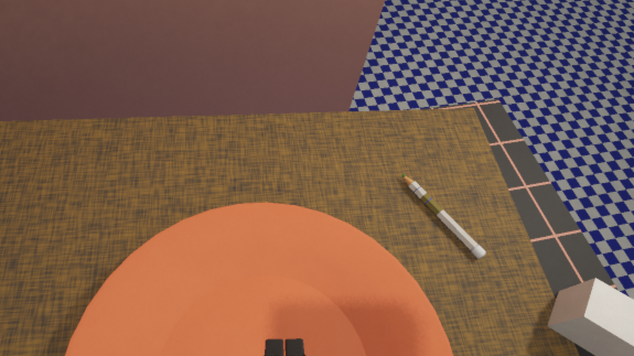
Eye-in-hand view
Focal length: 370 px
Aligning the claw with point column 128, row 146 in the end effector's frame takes 14 centimeters to the left and 4 centimeters up.
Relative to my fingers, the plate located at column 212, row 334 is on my left.
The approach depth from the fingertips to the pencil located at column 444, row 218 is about 18 centimeters.
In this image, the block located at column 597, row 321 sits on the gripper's right.
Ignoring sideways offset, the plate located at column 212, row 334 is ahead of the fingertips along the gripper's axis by 10 centimeters.
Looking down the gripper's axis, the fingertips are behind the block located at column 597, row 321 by 9 centimeters.
